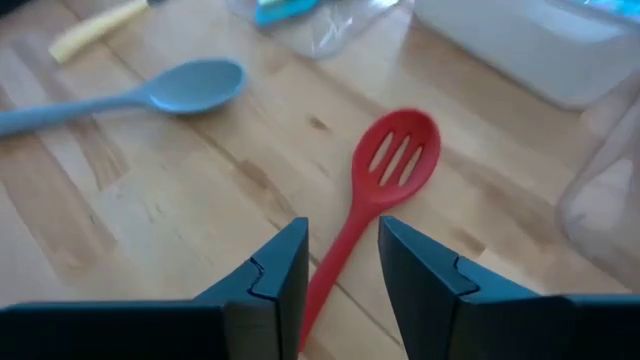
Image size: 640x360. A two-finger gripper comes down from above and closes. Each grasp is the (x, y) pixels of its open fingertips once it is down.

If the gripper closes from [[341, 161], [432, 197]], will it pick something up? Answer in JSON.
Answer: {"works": true}

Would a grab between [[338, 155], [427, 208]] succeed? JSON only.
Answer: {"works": true}

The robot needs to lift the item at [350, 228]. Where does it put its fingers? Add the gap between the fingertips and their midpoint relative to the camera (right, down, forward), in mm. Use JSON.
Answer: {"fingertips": [[336, 163], [427, 208]], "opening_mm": 73, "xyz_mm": [45, 5, 238]}

